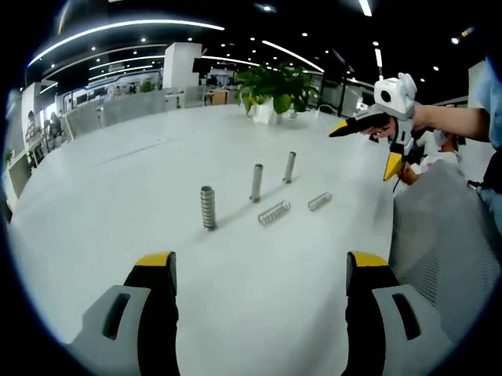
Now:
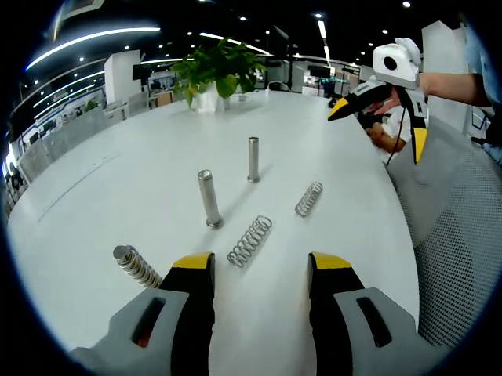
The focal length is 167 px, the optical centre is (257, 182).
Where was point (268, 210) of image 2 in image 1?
[291, 200]
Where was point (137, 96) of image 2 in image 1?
[194, 88]
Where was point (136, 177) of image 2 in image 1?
[200, 159]
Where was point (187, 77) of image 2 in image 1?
[248, 86]
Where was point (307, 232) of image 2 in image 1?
[312, 219]
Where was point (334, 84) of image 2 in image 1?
hidden
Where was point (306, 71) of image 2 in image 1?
[359, 97]
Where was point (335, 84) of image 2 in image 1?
hidden
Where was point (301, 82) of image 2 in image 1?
[353, 108]
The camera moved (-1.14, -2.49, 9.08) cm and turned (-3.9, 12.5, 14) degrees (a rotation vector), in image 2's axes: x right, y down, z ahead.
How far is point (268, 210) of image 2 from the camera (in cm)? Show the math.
In image 1: (291, 200)
Lens distortion: small
With the camera's turn undone = (291, 200) rotated by (3.9, -12.5, -14) degrees = (256, 184)
Shift in y = 184 - 210 = -26 px
Pixels from centre = 184 - 182 = 2 px
Depth = (focal length · move down - pixels from centre · move ahead) / shift = (167 · (-2.49) - 2 · 9.08) / (-26) = (-415.83 - 18.16) / (-26) = -433.99 / (-26) = 16.7 cm
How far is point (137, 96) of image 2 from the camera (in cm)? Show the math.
In image 1: (194, 88)
Lens distortion: too large to triangulate
Depth by eye ≈ 200.4 cm
